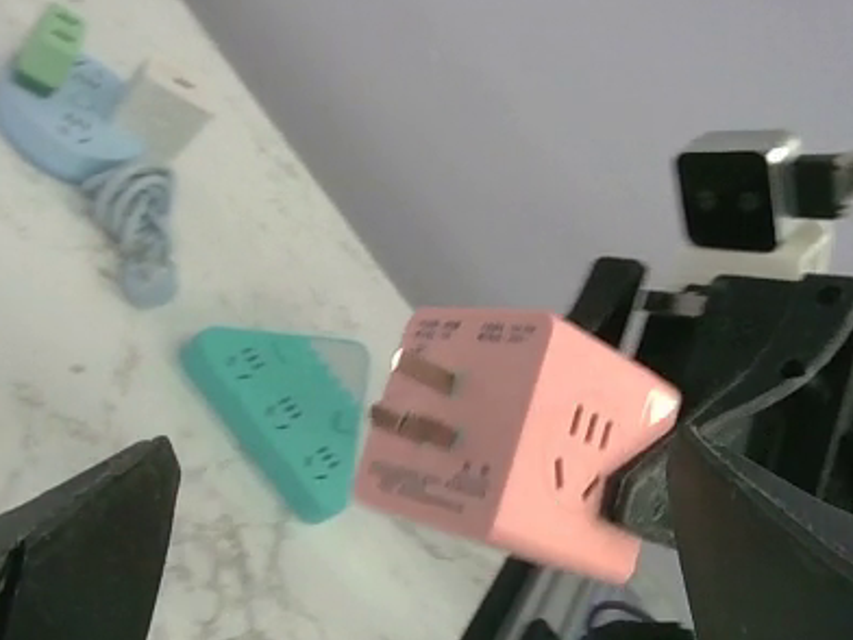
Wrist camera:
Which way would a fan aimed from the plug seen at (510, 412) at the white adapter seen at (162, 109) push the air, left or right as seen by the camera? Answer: left
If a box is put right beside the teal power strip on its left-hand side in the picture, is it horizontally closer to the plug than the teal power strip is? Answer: no
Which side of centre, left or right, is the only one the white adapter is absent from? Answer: right
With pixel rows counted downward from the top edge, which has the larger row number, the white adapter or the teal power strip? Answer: the teal power strip
